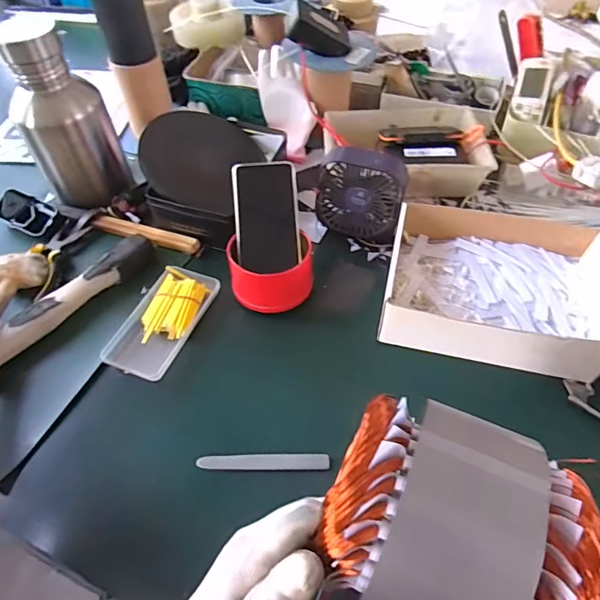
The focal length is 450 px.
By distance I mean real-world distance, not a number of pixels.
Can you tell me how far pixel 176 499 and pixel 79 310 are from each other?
0.277 meters

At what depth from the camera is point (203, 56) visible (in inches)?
32.63

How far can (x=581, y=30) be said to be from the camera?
3.402 feet

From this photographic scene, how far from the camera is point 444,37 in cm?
91.3

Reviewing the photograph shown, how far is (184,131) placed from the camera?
0.664m

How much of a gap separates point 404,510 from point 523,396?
31.0 centimetres

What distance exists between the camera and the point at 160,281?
0.574 meters

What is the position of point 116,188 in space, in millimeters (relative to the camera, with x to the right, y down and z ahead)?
(-285, -174, 695)

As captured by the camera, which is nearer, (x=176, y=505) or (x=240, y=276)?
(x=176, y=505)

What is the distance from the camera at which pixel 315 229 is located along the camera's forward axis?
0.648 m

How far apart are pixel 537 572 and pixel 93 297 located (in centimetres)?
54.3

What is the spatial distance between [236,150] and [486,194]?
398 millimetres

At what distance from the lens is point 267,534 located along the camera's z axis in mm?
285

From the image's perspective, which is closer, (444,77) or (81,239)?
(81,239)

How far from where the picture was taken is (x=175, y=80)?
2.670ft

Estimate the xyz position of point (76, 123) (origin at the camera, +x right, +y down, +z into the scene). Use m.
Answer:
(-0.301, -0.239, 0.605)

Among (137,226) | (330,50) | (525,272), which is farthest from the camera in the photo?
(330,50)

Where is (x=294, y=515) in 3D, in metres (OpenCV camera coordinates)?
(-0.003, 0.137, 0.286)

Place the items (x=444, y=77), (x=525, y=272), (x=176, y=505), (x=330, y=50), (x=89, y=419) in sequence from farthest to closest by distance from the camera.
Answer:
(x=444, y=77), (x=330, y=50), (x=525, y=272), (x=89, y=419), (x=176, y=505)

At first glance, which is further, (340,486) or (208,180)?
(208,180)

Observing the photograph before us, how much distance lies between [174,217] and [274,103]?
294mm

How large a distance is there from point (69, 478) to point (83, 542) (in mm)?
64

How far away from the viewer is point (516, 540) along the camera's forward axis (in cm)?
22.4
